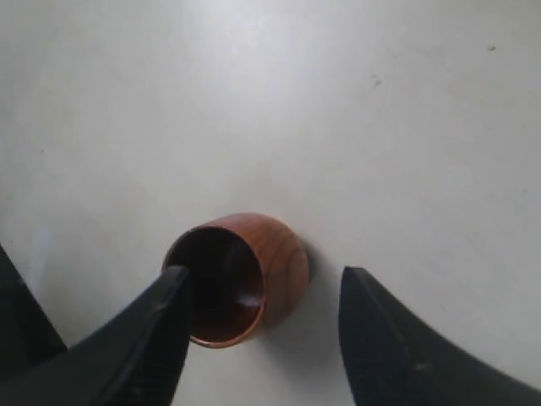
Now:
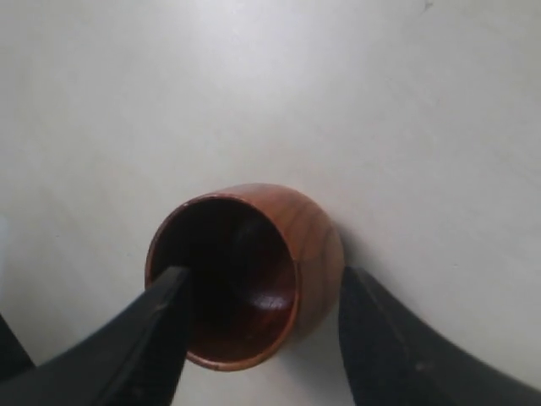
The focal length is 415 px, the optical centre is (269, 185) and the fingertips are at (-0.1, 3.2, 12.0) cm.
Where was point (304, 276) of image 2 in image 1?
[270, 284]
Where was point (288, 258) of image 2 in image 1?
[259, 271]
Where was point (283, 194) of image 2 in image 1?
[262, 222]
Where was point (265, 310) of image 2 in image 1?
[243, 307]
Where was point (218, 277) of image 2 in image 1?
[211, 282]
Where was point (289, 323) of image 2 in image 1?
[258, 316]
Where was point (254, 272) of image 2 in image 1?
[239, 279]
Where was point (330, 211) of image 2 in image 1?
[300, 234]
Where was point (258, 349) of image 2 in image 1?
[237, 333]
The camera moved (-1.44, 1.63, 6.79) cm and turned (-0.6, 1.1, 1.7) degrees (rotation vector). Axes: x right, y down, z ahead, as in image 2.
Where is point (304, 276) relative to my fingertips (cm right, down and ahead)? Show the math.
Match in image 1: (270, 284)
Lens distortion: small
With the camera's turn undone = (270, 284) rotated by (0.6, -1.1, -1.7) degrees = (265, 279)
Parallax in x = 265 - 304 = -39 px
Pixels from centre = 265 - 269 = -4 px
Depth = (focal length · move right - pixels from centre · move ahead) / parallax = (415 · (-1.44) - (-4) · 6.79) / (-39) = (-597.6 - (-27.16)) / (-39) = -570.44 / (-39) = 14.6 cm
Right of the camera = (x - centre x) · depth / focal length = (304 - 269) · 14.6 / 415 = 1.2 cm
Down from the camera = (y - centre y) · depth / focal length = (276 - 185) · 14.6 / 415 = 3.2 cm
Offset = (right, down, depth) - fingertips = (1.2, 3.2, 14.6) - (-0.1, 3.2, 12.0) = (1.3, 0.0, 2.6) cm
Between the fingers? no
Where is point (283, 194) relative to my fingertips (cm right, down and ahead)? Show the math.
Match in image 1: (262, 222)
Lens distortion: small
With the camera's turn undone = (262, 222) rotated by (0.6, -1.1, -1.7) degrees = (255, 218)
Parallax in x = 255 - 283 = -28 px
Pixels from centre = 255 - 269 = -14 px
Depth = (focal length · move right - pixels from centre · move ahead) / parallax = (415 · (-1.44) - (-14) · 6.79) / (-28) = (-597.6 - (-95.06)) / (-28) = -502.54 / (-28) = 17.9 cm
Right of the camera = (x - centre x) · depth / focal length = (283 - 269) · 17.9 / 415 = 0.6 cm
Down from the camera = (y - centre y) · depth / focal length = (194 - 185) · 17.9 / 415 = 0.4 cm
Offset = (right, down, depth) - fingertips = (0.6, 0.4, 17.9) - (-0.1, 3.2, 12.0) = (0.7, -2.8, 5.9) cm
Between the fingers? no
